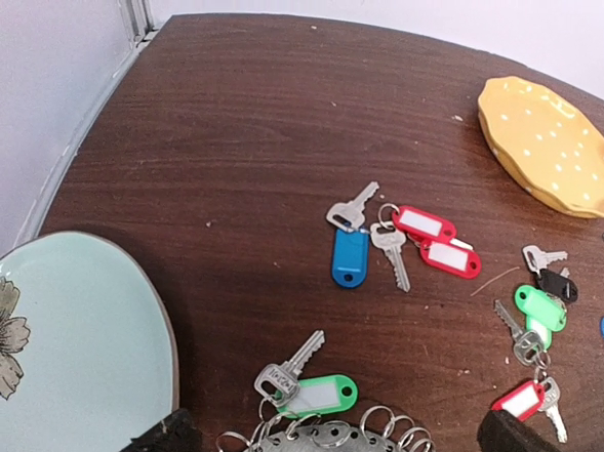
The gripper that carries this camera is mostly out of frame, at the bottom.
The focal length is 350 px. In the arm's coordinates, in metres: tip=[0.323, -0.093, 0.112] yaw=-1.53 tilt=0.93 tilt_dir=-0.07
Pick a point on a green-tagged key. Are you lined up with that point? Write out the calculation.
Green-tagged key: pixel (308, 395)
Where the gripper would land if it went straight down: (317, 428)
Offset right in the image ~ -0.005 m
Offset up in the image ~ 0.020 m
Image right, in the arm's axes = (cos(yaw), sin(yaw)) = (cos(-1.53), sin(-1.53)) = (0.041, -0.999)
Image up, in the arm's axes = (-sin(yaw), cos(yaw)) = (0.999, 0.041)
Move = offset right * image right + offset up * image up = -0.005 * (0.041, -0.999) + 0.020 * (0.999, 0.041) = (0.020, 0.006) m
New position = tip + move = (0.323, -0.093) + (0.020, 0.006) = (0.343, -0.087) m
Distance to move = sqrt(0.020**2 + 0.006**2) = 0.021 m
Lined up (within 0.02 m)? 0.021 >= 0.02, so no
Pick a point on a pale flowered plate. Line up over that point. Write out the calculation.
Pale flowered plate: pixel (72, 359)
Where the gripper would land if it went straight down: (317, 428)
Offset right in the image ~ -0.160 m
Offset up in the image ~ 0.023 m
Image right, in the arm's axes = (cos(yaw), sin(yaw)) = (cos(-1.53), sin(-1.53)) = (0.041, -0.999)
Image up, in the arm's axes = (-sin(yaw), cos(yaw)) = (0.999, 0.041)
Move = offset right * image right + offset up * image up = -0.160 * (0.041, -0.999) + 0.023 * (0.999, 0.041) = (0.016, 0.161) m
New position = tip + move = (0.323, -0.093) + (0.016, 0.161) = (0.339, 0.068) m
Distance to move = sqrt(0.016**2 + 0.161**2) = 0.162 m
Lined up before moving (within 0.02 m)? 0.162 >= 0.02, so no
